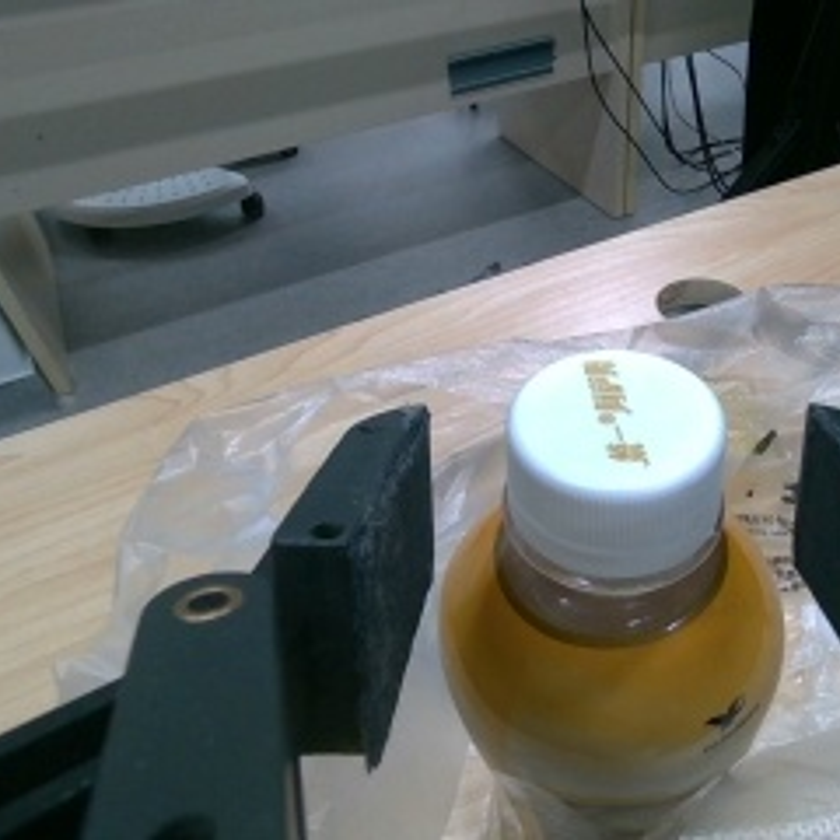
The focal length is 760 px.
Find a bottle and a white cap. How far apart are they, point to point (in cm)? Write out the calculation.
Bottle: at (610, 621), depth ≈ 10.7 cm
White cap: at (614, 411), depth ≈ 10.2 cm
Difference across the image ≈ 2.9 cm
Depth difference = 10.7 − 10.2 = 0.5 cm
Total distance = √(difference across the image² + depth difference²) = √(2.9² + 0.5²) = 2.9 cm
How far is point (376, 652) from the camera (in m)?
0.075
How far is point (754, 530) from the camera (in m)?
0.284
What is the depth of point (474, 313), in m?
0.415
